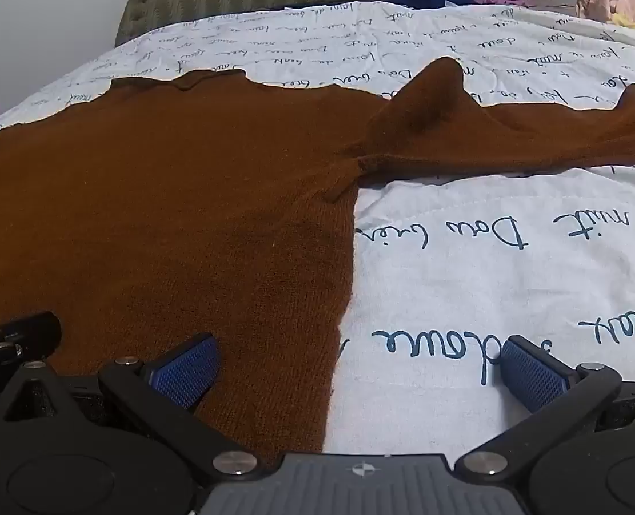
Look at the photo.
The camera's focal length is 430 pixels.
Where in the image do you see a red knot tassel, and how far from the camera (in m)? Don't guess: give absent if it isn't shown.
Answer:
absent
Between the surface at x=118, y=369 and the surface at x=441, y=232, which is nearer the lens?
Answer:
The surface at x=118, y=369
how far apart the bed at x=567, y=257 and the surface at x=555, y=410
Don't guess: give absent if it isn't shown.
Answer:
0.119 meters
Looking at this photo, would you say the surface at x=546, y=355 is nearer to the camera than the surface at x=379, y=225?
Answer:
Yep
